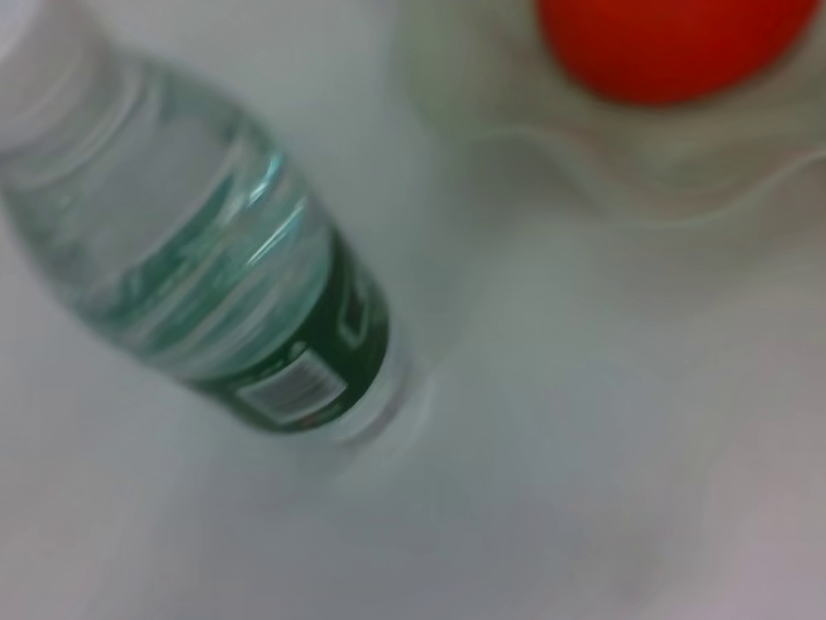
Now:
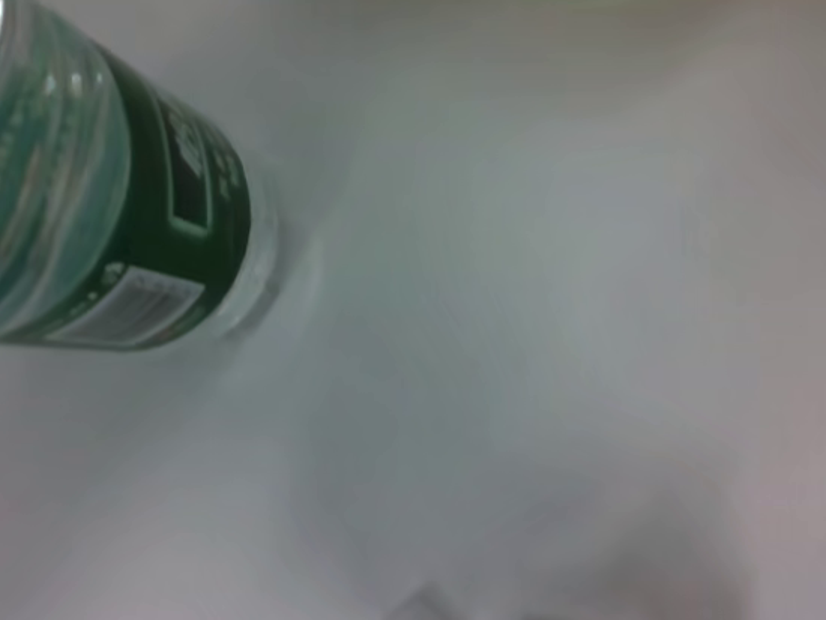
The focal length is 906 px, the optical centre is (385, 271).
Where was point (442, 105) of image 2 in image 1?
[547, 294]
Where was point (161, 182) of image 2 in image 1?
[339, 296]
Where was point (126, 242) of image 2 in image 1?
[309, 331]
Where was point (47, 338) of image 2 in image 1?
[236, 393]
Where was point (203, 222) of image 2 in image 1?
[358, 334]
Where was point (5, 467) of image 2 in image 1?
[149, 522]
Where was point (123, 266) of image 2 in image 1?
[304, 346]
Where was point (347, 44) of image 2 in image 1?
[481, 239]
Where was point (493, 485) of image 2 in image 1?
[544, 606]
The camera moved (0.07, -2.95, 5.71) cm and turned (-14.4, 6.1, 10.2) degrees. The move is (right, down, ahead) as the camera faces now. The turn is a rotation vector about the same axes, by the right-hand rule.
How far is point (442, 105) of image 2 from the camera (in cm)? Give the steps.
Match in image 1: (547, 294)
Lens distortion: small
Corrected for the turn = (547, 294) rotated by (14.4, -6.1, -10.2) degrees = (433, 44)
Parallax in y = 44 - 105 = -61 px
Pixels from centre = 44 - 271 = -227 px
Depth = (focal length × move down - pixels from centre × move ahead) / parallax = (906 × (-2.95) - (-227) × 5.71) / (-61) = (-2672.7 - (-1296.17)) / (-61) = -1376.53 / (-61) = 22.6 cm
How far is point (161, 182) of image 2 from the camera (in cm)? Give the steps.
Match in image 1: (339, 296)
Lens distortion: small
Corrected for the turn = (339, 296) rotated by (14.4, -6.1, -10.2) degrees = (224, 82)
Parallax in y = 82 - 182 = -100 px
Pixels from centre = 82 - 271 = -189 px
Depth = (focal length × move down - pixels from centre × move ahead) / parallax = (906 × (-2.95) - (-189) × 5.71) / (-100) = (-2672.7 - (-1079.19)) / (-100) = -1593.51 / (-100) = 15.9 cm
